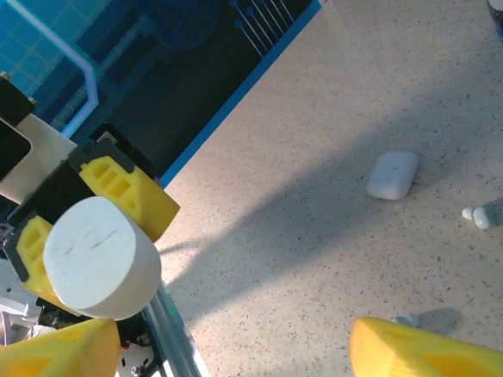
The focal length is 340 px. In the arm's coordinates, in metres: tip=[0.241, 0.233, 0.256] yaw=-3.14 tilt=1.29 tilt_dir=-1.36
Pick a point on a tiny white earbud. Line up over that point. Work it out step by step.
Tiny white earbud: at (470, 214)
Where the gripper would land: below the image
Gap right in the image ≈ 0.093 m
Gap up in the image ≈ 0.164 m
Image right, in the arm's axes = (cos(yaw), sin(yaw)) = (cos(-3.14), sin(-3.14)) = (-1.000, -0.002)
Image up, in the arm's axes = (-sin(yaw), cos(yaw)) = (0.002, -1.000)
Move = gap right × image right + gap up × image up = 0.093 × (-1.000, -0.002) + 0.164 × (0.002, -1.000) = (-0.093, -0.164) m
New position = tip + move = (0.241, 0.233) + (-0.093, -0.164) = (0.148, 0.069) m
Distance to move = √((-0.093)² + (-0.164)²) = 0.189 m
Lined up before moving (within 0.02 m)? 0.189 ≥ 0.02, so no
